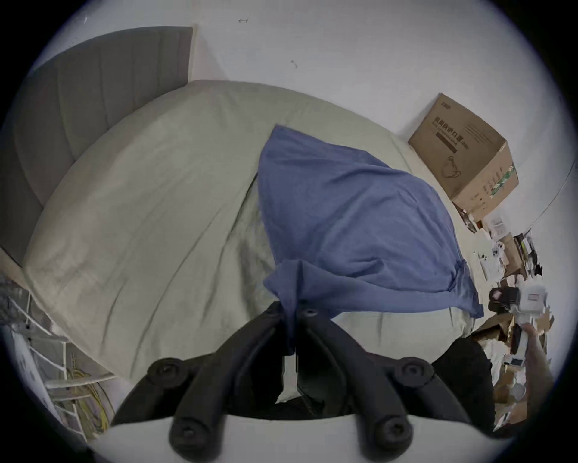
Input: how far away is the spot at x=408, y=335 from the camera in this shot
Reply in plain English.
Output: The camera sees the spot at x=408, y=335 at a depth of 18.9 cm.
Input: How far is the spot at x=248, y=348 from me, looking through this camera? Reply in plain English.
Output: The distance between the lens and the spot at x=248, y=348 is 6.0 cm.
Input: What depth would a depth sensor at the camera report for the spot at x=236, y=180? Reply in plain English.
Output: In camera coordinates, the spot at x=236, y=180 has a depth of 25.8 cm.
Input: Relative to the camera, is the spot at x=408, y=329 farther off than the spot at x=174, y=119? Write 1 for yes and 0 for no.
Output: 0
